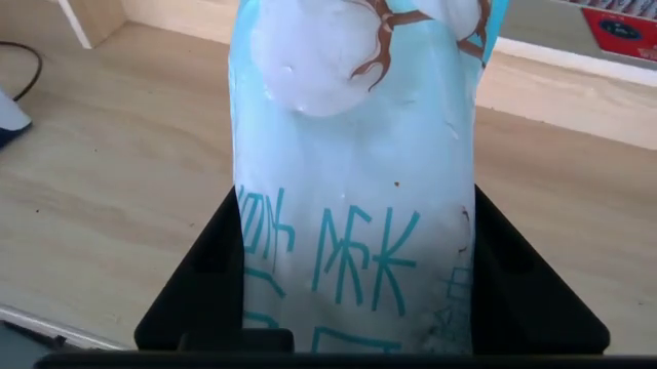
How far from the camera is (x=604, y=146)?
523mm

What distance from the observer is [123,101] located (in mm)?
483

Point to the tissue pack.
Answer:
[353, 205]

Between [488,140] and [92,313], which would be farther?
[488,140]

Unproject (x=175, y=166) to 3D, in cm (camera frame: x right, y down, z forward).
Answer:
(-19.9, -2.7, 43.1)

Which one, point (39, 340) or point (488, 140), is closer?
point (39, 340)

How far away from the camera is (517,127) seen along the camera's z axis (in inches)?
20.96

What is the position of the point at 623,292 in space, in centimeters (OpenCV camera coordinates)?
(35.2, 12.5, 40.4)

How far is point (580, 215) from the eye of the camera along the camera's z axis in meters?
0.456

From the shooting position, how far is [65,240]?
0.363 meters

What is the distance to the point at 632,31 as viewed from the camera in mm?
414

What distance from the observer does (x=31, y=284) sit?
33.6cm

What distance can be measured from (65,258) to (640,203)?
73.2 centimetres

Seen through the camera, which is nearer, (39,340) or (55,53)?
(39,340)

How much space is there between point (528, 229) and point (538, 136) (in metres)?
0.175

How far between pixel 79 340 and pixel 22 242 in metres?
0.134

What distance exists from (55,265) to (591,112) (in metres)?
0.721

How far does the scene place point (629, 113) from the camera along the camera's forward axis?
48.4 centimetres
